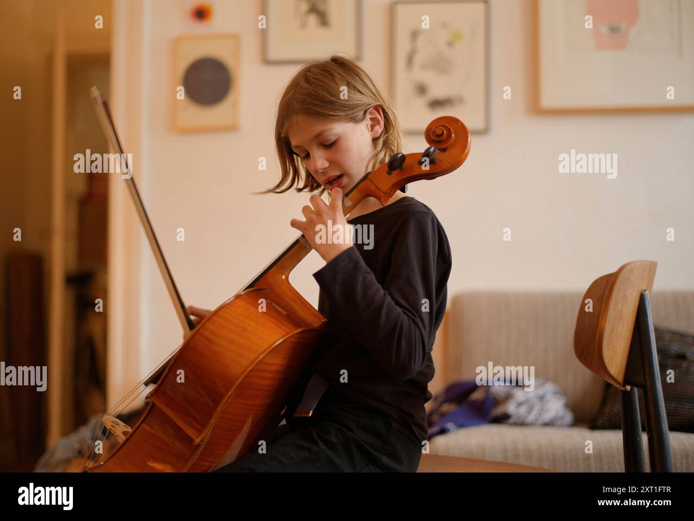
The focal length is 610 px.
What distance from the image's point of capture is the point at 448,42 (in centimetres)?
241

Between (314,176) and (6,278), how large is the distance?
2.74 metres

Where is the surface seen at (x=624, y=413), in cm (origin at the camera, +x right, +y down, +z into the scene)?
(49, 27, 108)

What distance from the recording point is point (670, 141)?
2362 millimetres

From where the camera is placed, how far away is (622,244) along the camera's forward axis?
2.37 metres

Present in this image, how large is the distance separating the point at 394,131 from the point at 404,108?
125 cm

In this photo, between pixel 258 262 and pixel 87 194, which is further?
pixel 87 194

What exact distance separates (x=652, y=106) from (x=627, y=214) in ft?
1.37

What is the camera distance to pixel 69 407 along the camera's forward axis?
3422 millimetres

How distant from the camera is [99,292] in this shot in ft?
11.3

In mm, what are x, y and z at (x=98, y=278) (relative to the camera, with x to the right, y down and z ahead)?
(-1436, 102, 3524)

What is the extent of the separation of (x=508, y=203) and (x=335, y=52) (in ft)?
3.00

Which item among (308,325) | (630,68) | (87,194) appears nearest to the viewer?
(308,325)

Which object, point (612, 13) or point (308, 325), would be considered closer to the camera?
point (308, 325)

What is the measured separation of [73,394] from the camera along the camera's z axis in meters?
3.43

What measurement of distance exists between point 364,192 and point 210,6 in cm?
184

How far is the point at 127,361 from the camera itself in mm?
2532

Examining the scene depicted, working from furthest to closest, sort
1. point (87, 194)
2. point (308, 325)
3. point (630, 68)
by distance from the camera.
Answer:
point (87, 194) → point (630, 68) → point (308, 325)

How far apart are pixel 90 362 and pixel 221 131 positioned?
1.64 m

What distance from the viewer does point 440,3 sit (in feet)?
7.89

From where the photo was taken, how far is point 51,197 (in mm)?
3312

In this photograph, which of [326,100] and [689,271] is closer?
[326,100]

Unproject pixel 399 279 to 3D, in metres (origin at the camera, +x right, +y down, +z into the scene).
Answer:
(0.08, 0.03, 0.93)
